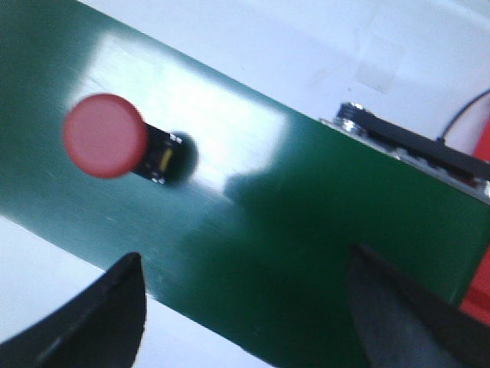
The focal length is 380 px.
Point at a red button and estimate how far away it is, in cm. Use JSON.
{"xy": [104, 129], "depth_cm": 16.2}
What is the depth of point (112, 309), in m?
0.09
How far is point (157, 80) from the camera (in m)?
0.24
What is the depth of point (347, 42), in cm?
30.7
